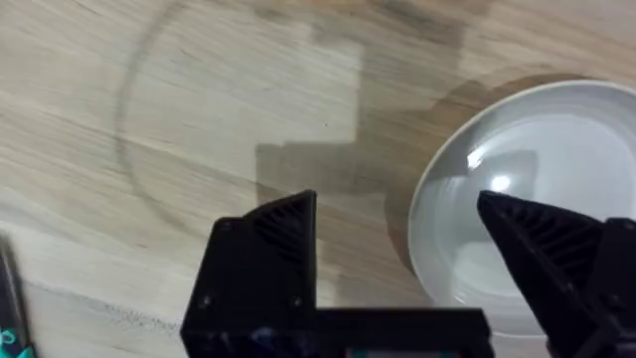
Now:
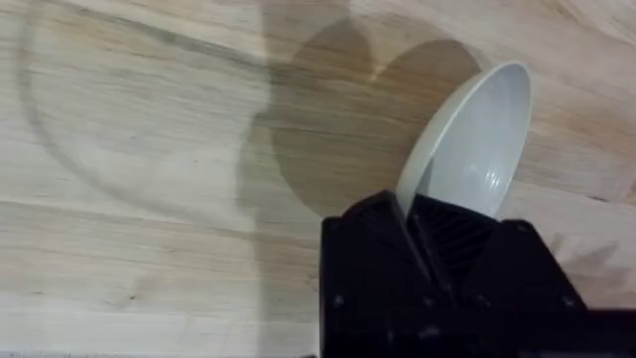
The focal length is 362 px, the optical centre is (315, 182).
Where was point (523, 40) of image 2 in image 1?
out of view
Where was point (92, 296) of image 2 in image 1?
[193, 261]
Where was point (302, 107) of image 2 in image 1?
[462, 75]
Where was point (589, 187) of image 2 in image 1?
out of view
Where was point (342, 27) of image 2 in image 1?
out of view
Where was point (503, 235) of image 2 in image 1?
on the gripper
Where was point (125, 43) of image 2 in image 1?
out of view
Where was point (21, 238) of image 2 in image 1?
[139, 184]
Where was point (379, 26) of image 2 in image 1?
out of view
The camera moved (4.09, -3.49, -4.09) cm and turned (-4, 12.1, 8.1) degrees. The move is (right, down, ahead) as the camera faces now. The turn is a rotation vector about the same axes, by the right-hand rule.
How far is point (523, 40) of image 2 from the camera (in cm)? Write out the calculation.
In image 1: out of view, so can't triangulate
Depth by eye ~ 29.2 cm
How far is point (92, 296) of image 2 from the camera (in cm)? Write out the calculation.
In image 1: (193, 261)
Lens distortion: small
Without the rotation = (193, 261) rotated by (4, -12.1, -8.1) degrees = (115, 265)
Shift in y = 265 - 296 = -31 px
Pixels from centre = 265 - 182 = 83 px
Depth = (focal length * move down - pixels from centre * move ahead) / shift = (362 * (-3.49) - 83 * (-4.09)) / (-31) = (-1263.38 - (-339.47)) / (-31) = -923.91 / (-31) = 29.8 cm
